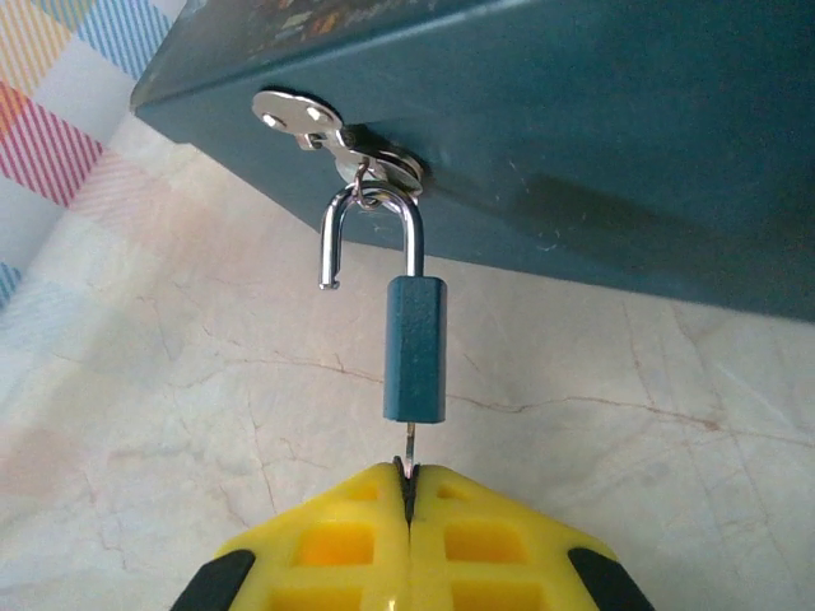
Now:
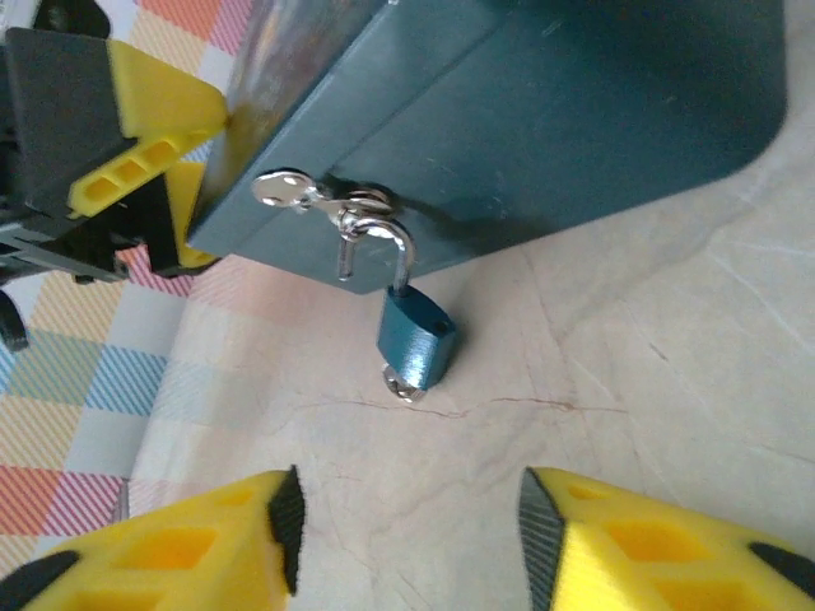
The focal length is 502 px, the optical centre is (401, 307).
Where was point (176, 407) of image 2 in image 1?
[30, 333]
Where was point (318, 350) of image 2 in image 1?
[274, 295]
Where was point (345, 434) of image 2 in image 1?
[310, 406]
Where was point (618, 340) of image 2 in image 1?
[801, 351]
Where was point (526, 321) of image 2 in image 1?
[635, 306]
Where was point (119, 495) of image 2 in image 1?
out of view
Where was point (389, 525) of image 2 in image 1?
hidden
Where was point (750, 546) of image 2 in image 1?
on the gripper
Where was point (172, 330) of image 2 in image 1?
[37, 241]
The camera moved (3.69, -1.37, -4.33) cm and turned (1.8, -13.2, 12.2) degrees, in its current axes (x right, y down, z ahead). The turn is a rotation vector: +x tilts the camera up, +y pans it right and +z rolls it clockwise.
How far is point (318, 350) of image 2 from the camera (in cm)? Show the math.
Same point in image 1: (274, 295)
Lens distortion: small
Corrected for the turn = (274, 295) rotated by (-1.8, 13.2, -12.2) degrees = (393, 325)
Shift in x = 393 - 318 = 75 px
Pixels from centre = 393 - 401 = -8 px
Depth = (focal length × move right - pixels from centre × move ahead) / shift = (502 × 3.69 - (-8) × (-4.33)) / 75 = (1852.38 - 34.64) / 75 = 1817.74 / 75 = 24.2 cm
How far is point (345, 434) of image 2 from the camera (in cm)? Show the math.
Same point in image 1: (310, 406)
Lens distortion: small
Corrected for the turn = (310, 406) rotated by (-1.8, 13.2, -12.2) degrees = (450, 426)
Shift in x = 450 - 345 = 105 px
Pixels from centre = 450 - 401 = 49 px
Depth = (focal length × move right - pixels from centre × move ahead) / shift = (502 × 3.69 - 49 × (-4.33)) / 105 = (1852.38 - (-212.17)) / 105 = 2064.55 / 105 = 19.7 cm
